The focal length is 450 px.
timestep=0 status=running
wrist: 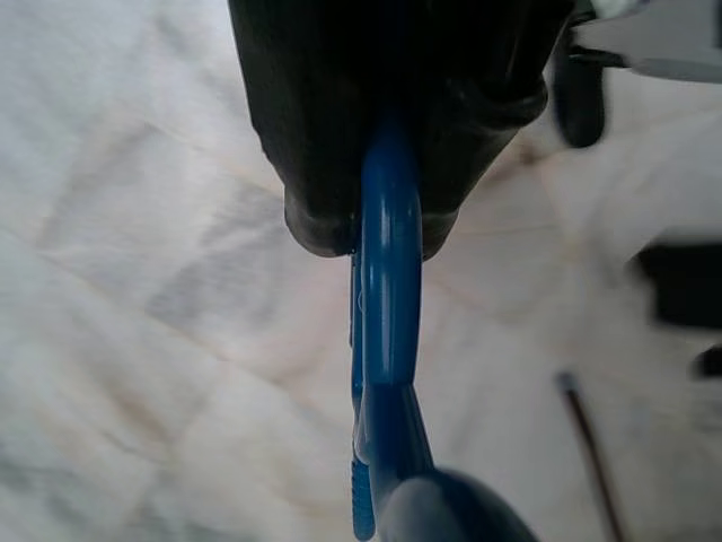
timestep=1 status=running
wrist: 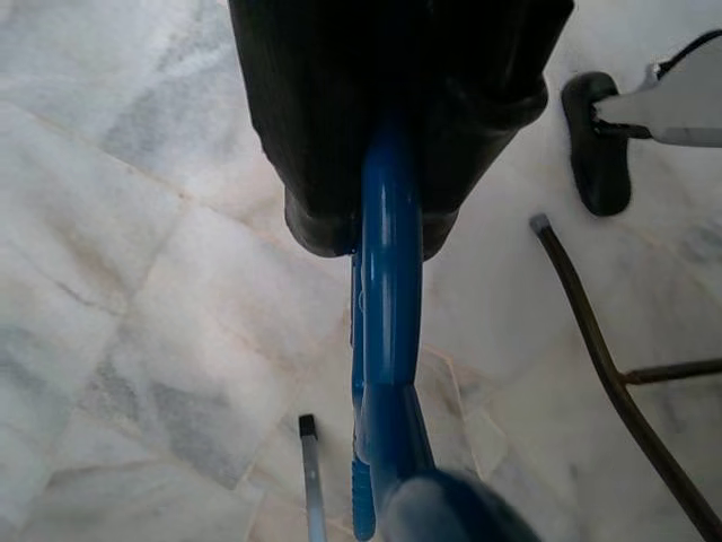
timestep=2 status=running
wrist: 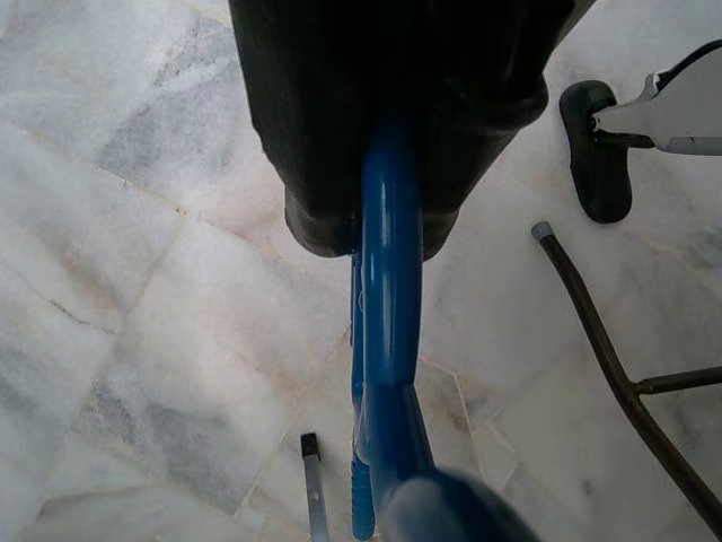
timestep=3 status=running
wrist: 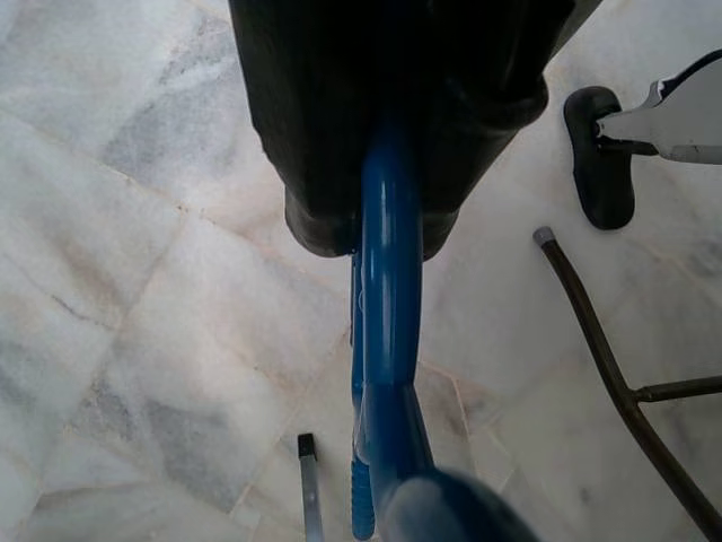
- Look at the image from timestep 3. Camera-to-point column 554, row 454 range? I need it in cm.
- ~64.7 cm
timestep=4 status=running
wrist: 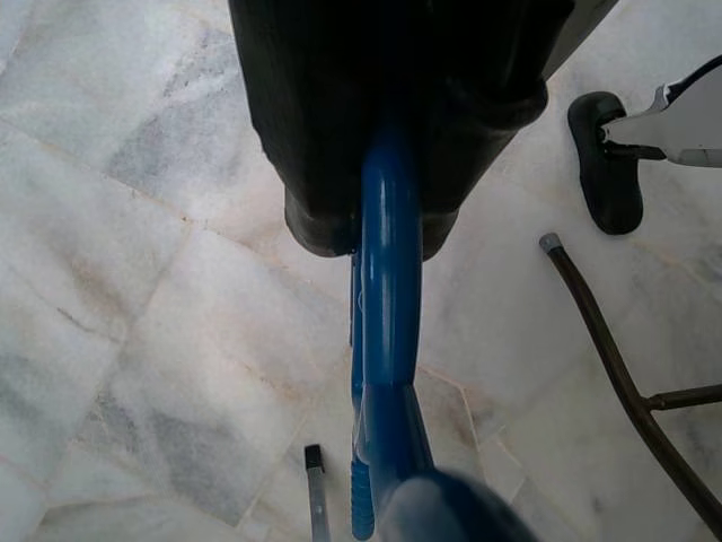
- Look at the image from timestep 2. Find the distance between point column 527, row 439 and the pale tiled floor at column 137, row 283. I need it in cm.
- ~60.3 cm
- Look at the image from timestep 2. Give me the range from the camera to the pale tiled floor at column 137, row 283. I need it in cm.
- ~63.2 cm
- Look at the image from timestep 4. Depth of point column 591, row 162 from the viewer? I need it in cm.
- ~61.0 cm
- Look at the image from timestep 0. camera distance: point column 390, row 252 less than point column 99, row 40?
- yes
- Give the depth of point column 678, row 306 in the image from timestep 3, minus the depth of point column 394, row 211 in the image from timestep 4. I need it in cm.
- 57.5 cm
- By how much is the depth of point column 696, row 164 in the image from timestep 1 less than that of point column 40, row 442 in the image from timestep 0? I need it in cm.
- 13.5 cm
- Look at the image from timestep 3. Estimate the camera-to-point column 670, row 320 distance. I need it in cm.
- ~64.0 cm
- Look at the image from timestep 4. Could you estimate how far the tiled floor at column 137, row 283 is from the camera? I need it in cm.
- ~63.2 cm
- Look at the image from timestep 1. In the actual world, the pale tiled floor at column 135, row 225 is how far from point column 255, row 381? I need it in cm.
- ~28.0 cm
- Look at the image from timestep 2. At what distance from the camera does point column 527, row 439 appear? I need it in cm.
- ~65.0 cm
